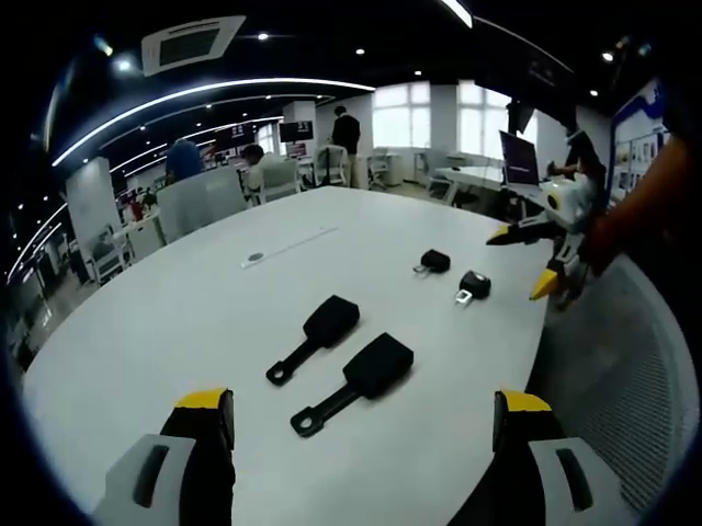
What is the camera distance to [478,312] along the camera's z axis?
1.061 feet

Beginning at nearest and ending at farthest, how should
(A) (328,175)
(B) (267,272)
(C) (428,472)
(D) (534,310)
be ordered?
(C) (428,472), (D) (534,310), (B) (267,272), (A) (328,175)

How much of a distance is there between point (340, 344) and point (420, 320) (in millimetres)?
118

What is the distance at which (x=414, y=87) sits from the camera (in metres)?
3.41

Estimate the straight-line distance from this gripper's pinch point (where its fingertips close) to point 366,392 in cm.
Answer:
12.5

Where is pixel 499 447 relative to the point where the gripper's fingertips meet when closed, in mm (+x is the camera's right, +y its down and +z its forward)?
(46, 1, -60)

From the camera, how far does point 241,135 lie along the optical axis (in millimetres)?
2786

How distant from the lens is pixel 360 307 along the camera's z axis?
351 millimetres

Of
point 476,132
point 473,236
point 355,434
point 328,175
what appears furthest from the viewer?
point 476,132

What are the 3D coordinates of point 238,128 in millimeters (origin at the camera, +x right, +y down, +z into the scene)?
(-1945, -2391, 2721)

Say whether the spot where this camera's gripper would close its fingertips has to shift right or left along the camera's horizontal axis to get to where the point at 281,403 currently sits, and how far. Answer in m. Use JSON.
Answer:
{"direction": "left", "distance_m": 0.092}

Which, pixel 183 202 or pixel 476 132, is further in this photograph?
pixel 476 132

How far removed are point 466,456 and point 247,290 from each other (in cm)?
42.4

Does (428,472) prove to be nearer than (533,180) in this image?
Yes

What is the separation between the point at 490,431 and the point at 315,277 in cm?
36.8

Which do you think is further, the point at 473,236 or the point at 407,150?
the point at 407,150

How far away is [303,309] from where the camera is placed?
1.154 ft

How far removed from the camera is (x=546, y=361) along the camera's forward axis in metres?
0.23

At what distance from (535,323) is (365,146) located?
5607 mm

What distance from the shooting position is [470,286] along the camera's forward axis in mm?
360

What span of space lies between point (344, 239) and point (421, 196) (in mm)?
3339

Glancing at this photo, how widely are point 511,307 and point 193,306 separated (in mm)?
575

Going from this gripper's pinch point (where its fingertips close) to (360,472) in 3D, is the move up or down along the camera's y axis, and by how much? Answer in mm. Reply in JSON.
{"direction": "down", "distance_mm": 116}

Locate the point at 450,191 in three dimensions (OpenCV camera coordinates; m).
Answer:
(0.870, -0.870, 2.048)

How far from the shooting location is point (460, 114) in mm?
3202

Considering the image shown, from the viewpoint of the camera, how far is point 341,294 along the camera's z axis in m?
0.38

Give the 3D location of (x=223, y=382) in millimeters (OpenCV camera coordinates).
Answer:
(-175, 131, 236)
